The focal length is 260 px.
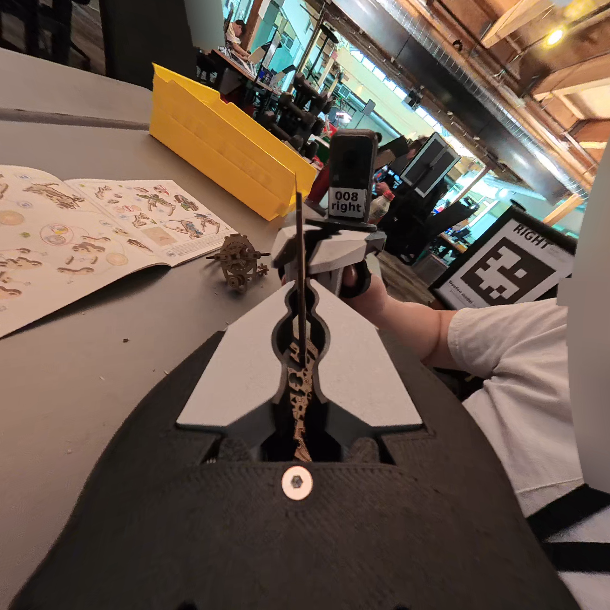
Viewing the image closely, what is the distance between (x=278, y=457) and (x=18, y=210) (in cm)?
27.7

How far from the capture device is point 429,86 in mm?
4863

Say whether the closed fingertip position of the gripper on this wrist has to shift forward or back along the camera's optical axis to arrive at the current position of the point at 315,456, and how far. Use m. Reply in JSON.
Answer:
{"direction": "forward", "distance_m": 0.053}

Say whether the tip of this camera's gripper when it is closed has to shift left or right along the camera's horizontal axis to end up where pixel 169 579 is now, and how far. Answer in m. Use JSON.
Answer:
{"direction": "left", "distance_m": 0.020}

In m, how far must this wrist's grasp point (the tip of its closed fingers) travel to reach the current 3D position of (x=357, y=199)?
0.158

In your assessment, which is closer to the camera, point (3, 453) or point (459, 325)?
point (3, 453)

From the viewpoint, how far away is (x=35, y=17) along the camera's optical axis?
1.240m

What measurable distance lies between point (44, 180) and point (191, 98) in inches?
11.39

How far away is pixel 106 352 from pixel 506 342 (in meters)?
0.447

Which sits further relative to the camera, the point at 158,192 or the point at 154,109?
the point at 154,109

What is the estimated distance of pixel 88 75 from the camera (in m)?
0.491

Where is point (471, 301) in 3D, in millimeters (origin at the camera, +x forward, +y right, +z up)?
(744, 484, 12)

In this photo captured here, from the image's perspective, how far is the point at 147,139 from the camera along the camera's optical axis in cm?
44.7

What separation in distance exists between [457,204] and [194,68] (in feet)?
6.496

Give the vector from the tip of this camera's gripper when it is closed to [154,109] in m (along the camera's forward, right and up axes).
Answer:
(0.286, -0.258, 0.321)

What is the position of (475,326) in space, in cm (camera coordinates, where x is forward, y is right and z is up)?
(38.4, 25.6, -3.2)

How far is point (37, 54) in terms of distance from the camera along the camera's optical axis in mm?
1315

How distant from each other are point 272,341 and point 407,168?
2.006 m

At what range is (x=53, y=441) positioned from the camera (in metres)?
0.136

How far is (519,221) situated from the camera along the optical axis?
0.674 m

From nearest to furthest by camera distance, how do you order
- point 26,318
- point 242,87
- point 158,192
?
point 26,318
point 158,192
point 242,87

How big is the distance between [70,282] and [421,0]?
246.74 inches

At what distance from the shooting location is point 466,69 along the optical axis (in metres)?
4.217

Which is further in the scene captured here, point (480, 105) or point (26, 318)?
point (480, 105)

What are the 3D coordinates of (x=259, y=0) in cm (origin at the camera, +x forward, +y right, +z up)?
(444.4, -79.2, 529.4)

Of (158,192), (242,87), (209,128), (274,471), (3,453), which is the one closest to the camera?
(274,471)

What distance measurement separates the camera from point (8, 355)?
0.149 meters
